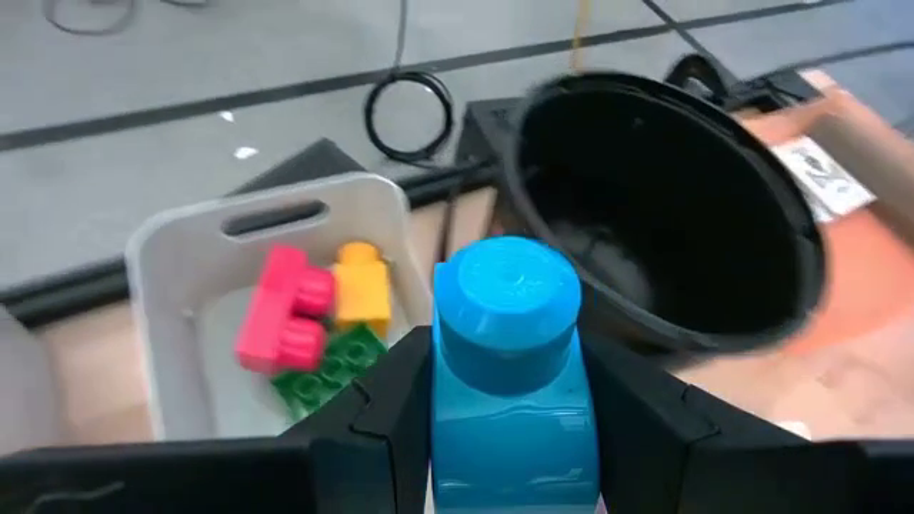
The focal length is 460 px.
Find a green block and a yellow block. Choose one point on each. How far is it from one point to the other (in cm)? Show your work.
Green block: pixel (322, 373), depth ~ 25.9 cm
Yellow block: pixel (360, 280), depth ~ 28.4 cm
Gap across the image ~ 5.4 cm
Depth gap = 28.4 - 25.9 = 2.5 cm
Distance = sqrt(gap across the image**2 + depth gap**2) = sqrt(5.4**2 + 2.5**2) = 6.0 cm
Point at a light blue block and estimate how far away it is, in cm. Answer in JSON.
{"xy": [507, 363], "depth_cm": 7.8}
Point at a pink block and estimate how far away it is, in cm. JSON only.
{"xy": [283, 313], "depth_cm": 24.1}
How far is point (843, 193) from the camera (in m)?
0.453
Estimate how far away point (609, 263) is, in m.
0.354
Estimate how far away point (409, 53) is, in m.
1.793
